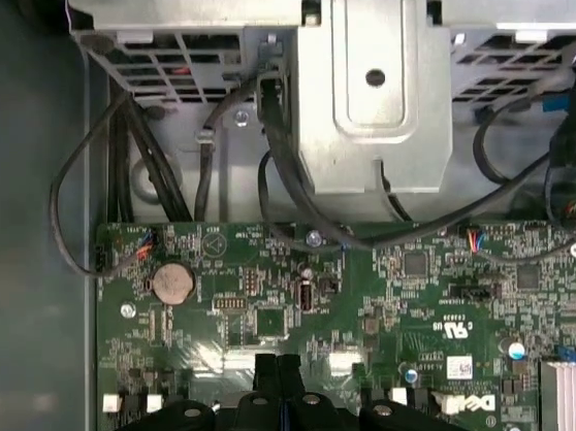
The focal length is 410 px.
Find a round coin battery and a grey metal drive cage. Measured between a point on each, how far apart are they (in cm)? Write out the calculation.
Round coin battery: pixel (172, 283), depth ≈ 20.1 cm
Grey metal drive cage: pixel (371, 86), depth ≈ 12.7 cm
Difference across the image ≈ 10.6 cm
Depth difference = 20.1 − 12.7 = 7.4 cm
Distance = √(difference across the image² + depth difference²) = √(10.6² + 7.4²) = 12.9 cm
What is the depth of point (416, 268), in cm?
20.7
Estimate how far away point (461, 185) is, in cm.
22.2
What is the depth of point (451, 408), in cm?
18.6
